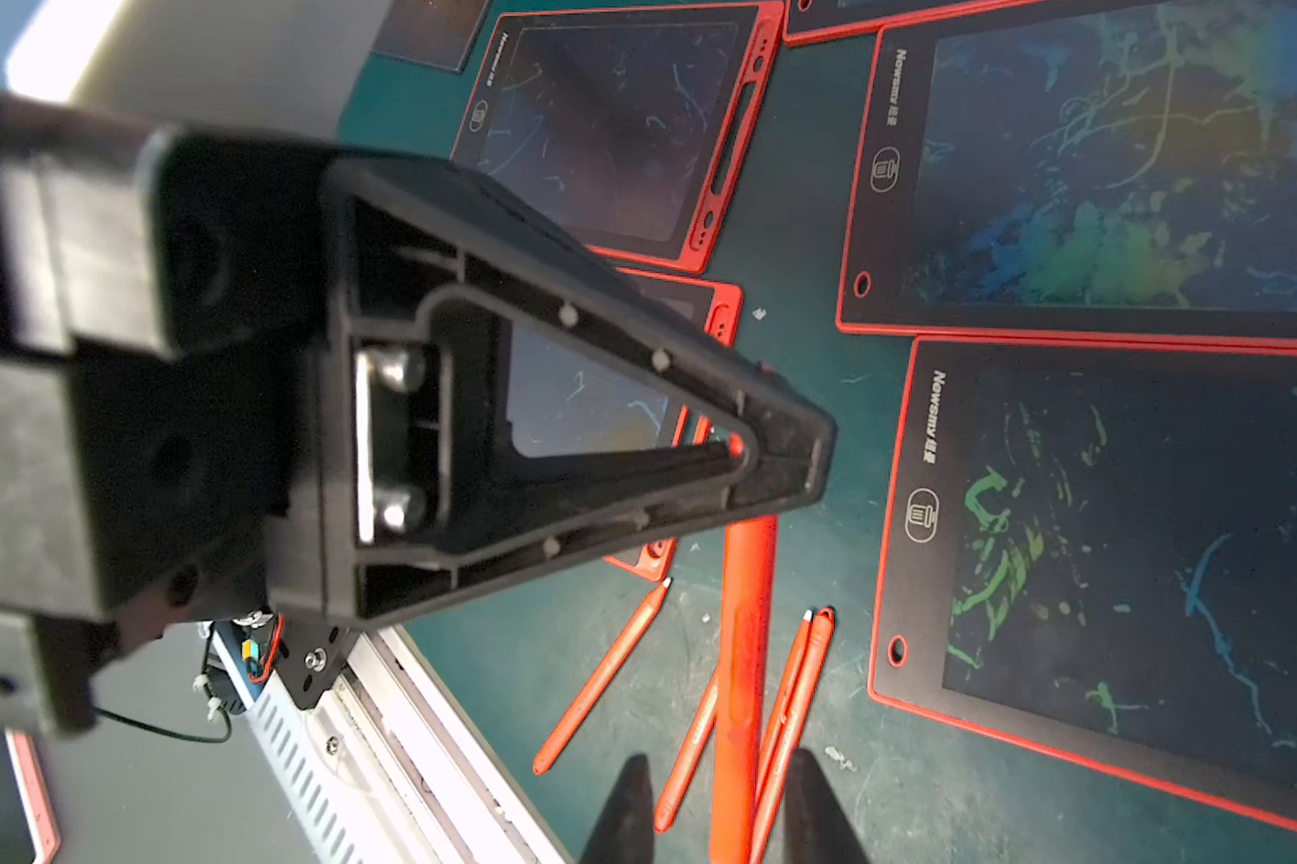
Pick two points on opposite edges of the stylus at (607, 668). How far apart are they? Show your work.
True size ≈ 11.9 cm
Opposite edges: (535, 772), (670, 578)
Apparent size = sqrt((670 - 535)^2 + (772 - 578)^2) = 236 px
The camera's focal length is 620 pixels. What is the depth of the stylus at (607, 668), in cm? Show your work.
Distance from the camera = focal length * true size / apparent size = 620 * 11.9 / 236 = 31.3 cm
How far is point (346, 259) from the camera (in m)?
0.081
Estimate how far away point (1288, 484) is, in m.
0.208
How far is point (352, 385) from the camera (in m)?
0.084
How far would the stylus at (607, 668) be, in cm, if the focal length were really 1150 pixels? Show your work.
Distance from the camera = focal length * true size / apparent size = 1150 * 11.9 / 236 = 58.0 cm
